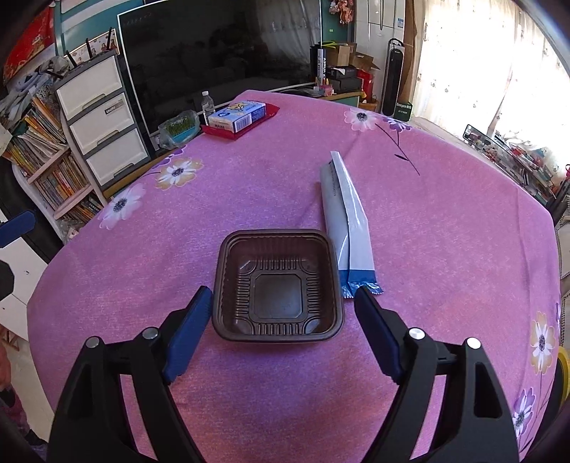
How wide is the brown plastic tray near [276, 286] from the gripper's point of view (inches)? 2.8 in.
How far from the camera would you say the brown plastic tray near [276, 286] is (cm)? 13.2 cm.
